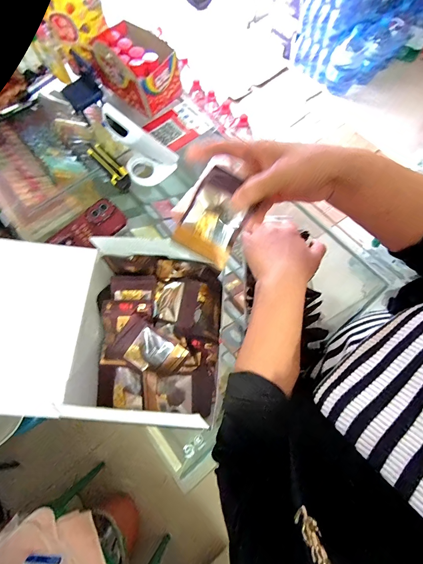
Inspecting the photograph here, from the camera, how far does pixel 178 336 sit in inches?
18.14

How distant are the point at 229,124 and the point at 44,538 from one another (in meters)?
1.44

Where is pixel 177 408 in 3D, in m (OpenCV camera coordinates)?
(-0.054, 0.204, 0.444)

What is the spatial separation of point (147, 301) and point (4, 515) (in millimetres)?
1322

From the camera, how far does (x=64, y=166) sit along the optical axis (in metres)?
0.76

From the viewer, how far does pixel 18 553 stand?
2.442ft

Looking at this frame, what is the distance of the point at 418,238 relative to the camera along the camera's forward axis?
0.31 m

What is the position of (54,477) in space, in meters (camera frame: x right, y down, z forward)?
(-0.677, 0.843, 1.183)

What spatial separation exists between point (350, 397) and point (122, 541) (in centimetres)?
112.9

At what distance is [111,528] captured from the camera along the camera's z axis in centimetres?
94.5

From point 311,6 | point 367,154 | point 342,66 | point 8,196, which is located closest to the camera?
point 367,154

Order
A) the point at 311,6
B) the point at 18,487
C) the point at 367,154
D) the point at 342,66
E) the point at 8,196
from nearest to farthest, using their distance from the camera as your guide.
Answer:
the point at 367,154
the point at 8,196
the point at 18,487
the point at 311,6
the point at 342,66

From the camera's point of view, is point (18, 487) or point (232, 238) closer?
point (232, 238)

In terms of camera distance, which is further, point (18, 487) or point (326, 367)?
point (18, 487)

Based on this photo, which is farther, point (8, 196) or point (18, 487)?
point (18, 487)

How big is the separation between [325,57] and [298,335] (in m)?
2.56

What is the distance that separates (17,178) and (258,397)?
2.488 ft

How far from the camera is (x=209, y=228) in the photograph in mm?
317

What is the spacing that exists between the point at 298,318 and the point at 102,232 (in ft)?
1.40

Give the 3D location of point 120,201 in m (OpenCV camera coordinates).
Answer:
(-0.271, -0.240, 0.843)

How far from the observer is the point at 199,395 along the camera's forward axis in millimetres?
441

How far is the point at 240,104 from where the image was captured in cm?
205.1

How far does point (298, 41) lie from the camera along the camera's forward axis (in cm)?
212.9
